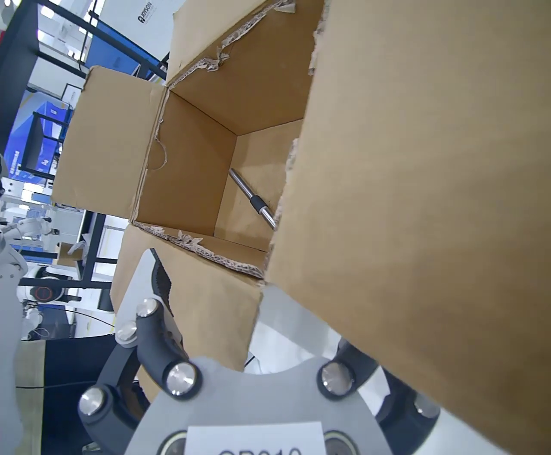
the spot at pixel 255,125 depth: 34.9 centimetres
the spot at pixel 195,118 or the spot at pixel 328,427 farther away: the spot at pixel 195,118
the spot at pixel 352,366 distance from lens: 6.3 centimetres
distance camera to the spot at pixel 85,369: 56.4 centimetres
less depth (the spot at pixel 125,361 vs the spot at pixel 135,135): the spot at pixel 125,361
the spot at pixel 85,369–the spot at pixel 255,125 distance: 80.0 centimetres
